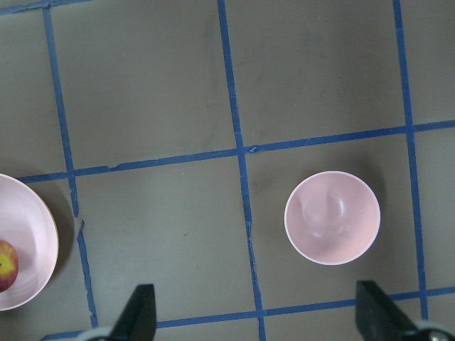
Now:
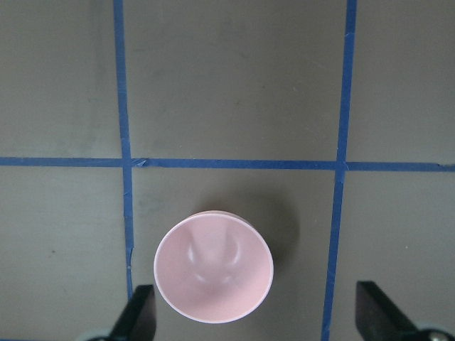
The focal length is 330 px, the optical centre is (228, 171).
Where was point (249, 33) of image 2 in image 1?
[324, 39]
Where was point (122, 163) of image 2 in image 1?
[237, 151]
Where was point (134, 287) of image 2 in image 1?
[254, 256]
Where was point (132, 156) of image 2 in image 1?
[244, 145]
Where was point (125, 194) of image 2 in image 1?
[241, 177]
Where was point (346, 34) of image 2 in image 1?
[397, 30]
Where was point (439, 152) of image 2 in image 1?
out of view
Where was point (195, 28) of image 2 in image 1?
[284, 41]
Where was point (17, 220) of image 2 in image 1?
[155, 212]
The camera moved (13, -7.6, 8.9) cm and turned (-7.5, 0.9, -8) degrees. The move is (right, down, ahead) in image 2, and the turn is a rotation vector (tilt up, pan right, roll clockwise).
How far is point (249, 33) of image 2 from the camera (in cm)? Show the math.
Match in image 1: (324, 39)
Lens distortion: small
Without the rotation = (324, 39) rotated by (7.5, -0.9, 8) degrees = (346, 2)
Shift in x = 346 - 249 = 97 px
Pixels from centre = 346 - 228 = 118 px
Depth = (focal length * move right - pixels from centre * move ahead) / shift = (330 * 13 - 118 * 8.9) / 97 = (4290 - 1050.2) / 97 = 3239.8 / 97 = 33.4 cm
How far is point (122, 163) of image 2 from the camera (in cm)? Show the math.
Match in image 1: (237, 151)
Lens distortion: small
Without the rotation = (237, 151) rotated by (7.5, -0.9, 8) degrees = (238, 108)
Shift in x = 238 - 122 = 116 px
Pixels from centre = 238 - 228 = 10 px
Depth = (focal length * move right - pixels from centre * move ahead) / shift = (330 * 13 - 10 * 8.9) / 116 = (4290 - 89) / 116 = 4201 / 116 = 36.2 cm
